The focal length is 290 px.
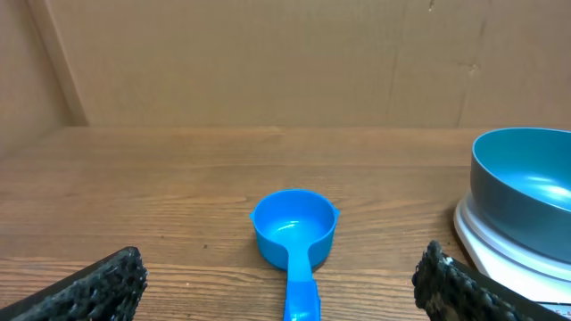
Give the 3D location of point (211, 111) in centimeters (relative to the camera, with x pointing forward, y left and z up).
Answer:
(62.2, 16.0, 10.6)

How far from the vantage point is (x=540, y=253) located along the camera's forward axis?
0.834 feet

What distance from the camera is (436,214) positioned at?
367 millimetres

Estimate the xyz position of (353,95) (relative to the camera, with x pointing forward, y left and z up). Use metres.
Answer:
(0.586, -0.136, 0.132)

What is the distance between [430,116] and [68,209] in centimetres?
65.2

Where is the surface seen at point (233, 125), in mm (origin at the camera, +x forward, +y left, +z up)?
(634, 116, 79)

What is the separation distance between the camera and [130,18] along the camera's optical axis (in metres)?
0.541

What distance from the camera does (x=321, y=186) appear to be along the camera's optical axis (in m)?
0.427

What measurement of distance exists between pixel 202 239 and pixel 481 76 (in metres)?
0.579

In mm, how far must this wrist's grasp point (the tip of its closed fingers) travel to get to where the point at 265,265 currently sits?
224

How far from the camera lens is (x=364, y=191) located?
0.415m

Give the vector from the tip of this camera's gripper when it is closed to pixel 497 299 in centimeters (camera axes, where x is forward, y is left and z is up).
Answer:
(-3.1, -4.8, 0.3)

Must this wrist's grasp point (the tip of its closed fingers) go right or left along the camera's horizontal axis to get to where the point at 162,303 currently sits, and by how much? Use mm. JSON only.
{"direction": "left", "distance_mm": 115}

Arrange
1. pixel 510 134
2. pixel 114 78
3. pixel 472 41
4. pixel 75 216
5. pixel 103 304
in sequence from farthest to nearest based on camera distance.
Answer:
pixel 114 78
pixel 472 41
pixel 75 216
pixel 510 134
pixel 103 304

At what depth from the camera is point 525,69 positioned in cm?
54.2

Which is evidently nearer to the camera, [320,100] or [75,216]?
[75,216]

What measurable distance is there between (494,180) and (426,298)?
0.214m

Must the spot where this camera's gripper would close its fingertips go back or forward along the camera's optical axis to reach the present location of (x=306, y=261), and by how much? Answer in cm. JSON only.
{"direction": "forward", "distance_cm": 15.4}

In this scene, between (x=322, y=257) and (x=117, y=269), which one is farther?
(x=322, y=257)

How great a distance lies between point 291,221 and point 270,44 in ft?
1.175

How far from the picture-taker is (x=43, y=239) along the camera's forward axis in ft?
1.140

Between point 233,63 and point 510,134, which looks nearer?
point 510,134

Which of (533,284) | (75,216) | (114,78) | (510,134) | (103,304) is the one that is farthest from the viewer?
(114,78)

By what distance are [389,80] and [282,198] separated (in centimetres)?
36.9

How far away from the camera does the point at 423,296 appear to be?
0.098m

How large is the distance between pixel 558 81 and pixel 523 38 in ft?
0.392

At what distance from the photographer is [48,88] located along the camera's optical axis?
24.47 inches
